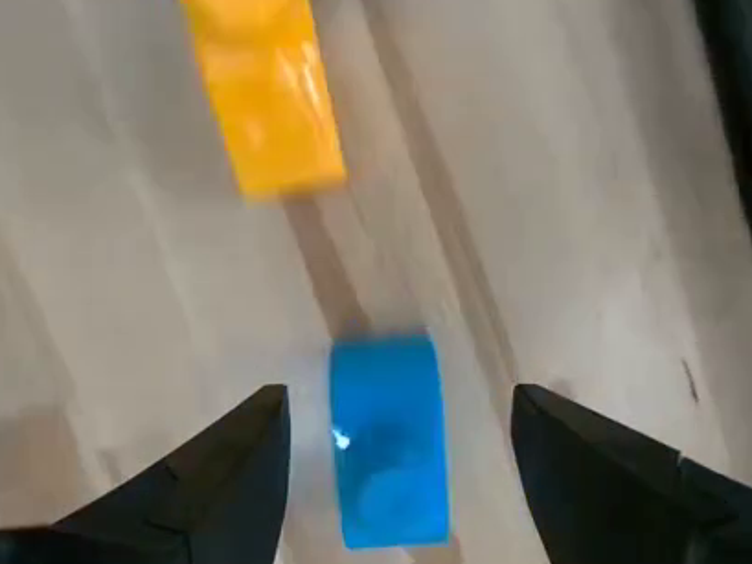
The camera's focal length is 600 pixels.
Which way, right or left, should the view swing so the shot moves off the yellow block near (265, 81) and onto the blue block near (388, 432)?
right
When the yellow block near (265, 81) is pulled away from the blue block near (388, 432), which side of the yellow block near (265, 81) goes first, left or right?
left
